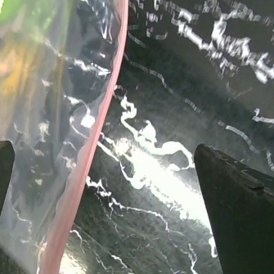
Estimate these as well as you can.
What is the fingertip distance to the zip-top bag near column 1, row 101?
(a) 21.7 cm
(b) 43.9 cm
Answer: a
